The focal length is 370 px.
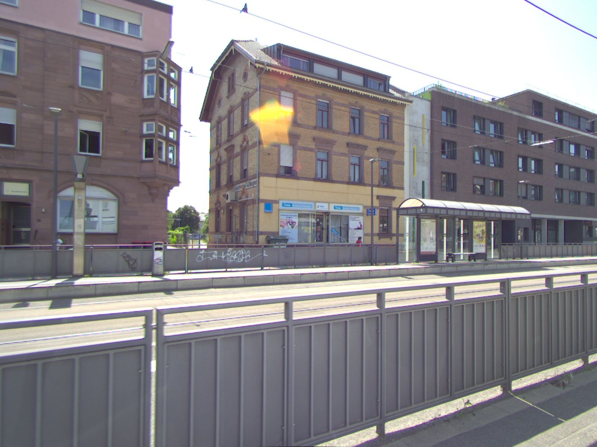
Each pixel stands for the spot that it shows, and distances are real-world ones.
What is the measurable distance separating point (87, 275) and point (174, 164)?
46.7 ft

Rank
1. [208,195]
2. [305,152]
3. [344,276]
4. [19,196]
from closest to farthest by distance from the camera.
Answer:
[344,276], [19,196], [305,152], [208,195]

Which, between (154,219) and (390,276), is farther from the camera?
(154,219)

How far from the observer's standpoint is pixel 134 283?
996cm

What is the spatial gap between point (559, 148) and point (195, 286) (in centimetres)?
4974

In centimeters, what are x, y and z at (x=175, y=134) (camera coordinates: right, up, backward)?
(-755, 528, -2282)

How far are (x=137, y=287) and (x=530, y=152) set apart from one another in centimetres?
4431

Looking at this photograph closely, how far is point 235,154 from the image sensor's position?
2866 centimetres

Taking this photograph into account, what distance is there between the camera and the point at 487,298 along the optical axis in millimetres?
6725

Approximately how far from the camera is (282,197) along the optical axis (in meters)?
25.6

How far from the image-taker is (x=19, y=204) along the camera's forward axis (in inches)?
825

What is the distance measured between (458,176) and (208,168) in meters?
23.7

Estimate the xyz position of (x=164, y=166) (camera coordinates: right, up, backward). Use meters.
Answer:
(-7.80, 3.18, -21.61)

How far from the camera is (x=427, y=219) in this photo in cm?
1872

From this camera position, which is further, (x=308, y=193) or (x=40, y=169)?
(x=308, y=193)

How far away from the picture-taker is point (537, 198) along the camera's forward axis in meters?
41.4

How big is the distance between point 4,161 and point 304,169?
1689 centimetres

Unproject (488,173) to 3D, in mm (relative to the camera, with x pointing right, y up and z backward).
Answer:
(19330, 4914, -36964)

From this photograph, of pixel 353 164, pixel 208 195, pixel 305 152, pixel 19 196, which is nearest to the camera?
pixel 19 196

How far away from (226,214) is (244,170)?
449 centimetres

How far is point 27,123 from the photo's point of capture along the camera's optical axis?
18675 mm

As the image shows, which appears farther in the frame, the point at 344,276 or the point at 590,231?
the point at 590,231

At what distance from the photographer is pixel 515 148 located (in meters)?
39.3
